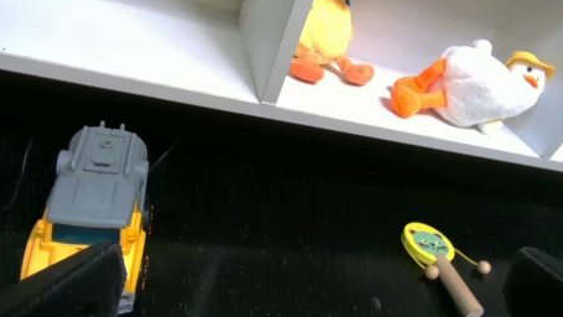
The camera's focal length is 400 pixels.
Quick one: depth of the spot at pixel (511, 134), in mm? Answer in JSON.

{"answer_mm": 436}

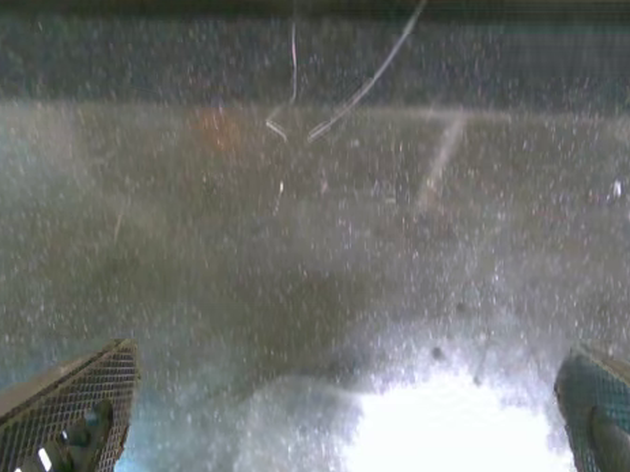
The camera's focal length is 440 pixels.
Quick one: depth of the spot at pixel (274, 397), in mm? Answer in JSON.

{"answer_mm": 299}

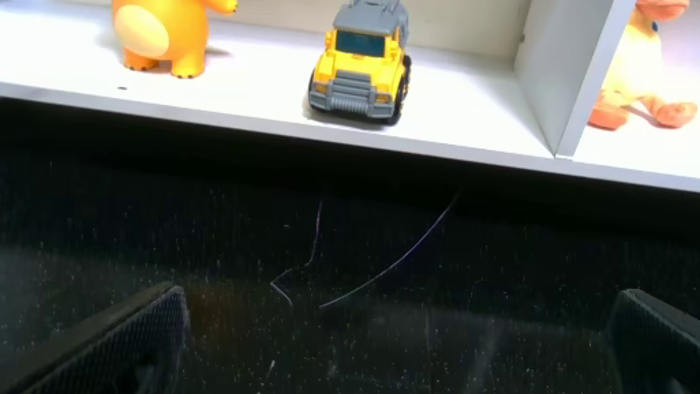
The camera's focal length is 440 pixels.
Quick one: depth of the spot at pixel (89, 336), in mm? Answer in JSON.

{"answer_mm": 79}

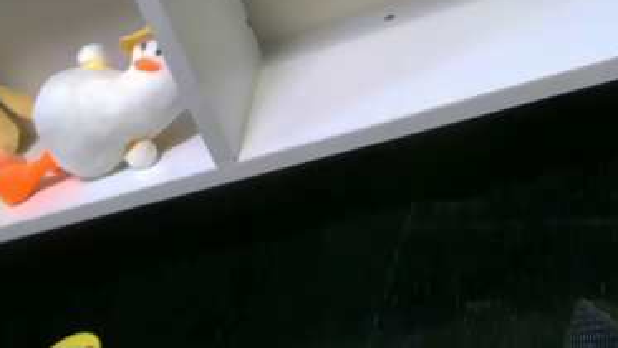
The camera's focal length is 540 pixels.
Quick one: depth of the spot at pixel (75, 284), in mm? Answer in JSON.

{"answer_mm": 434}

